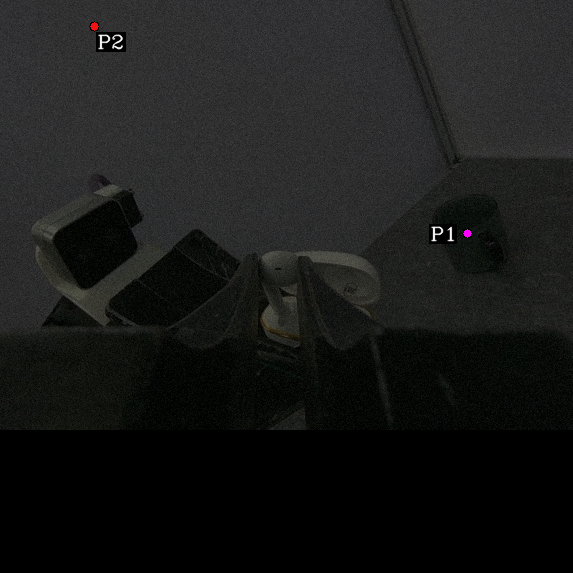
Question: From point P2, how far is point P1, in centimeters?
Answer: approx. 61.6 centimeters

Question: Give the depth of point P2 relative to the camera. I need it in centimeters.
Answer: approx. 51.4 centimeters

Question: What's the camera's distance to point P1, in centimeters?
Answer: approx. 47.7 centimeters

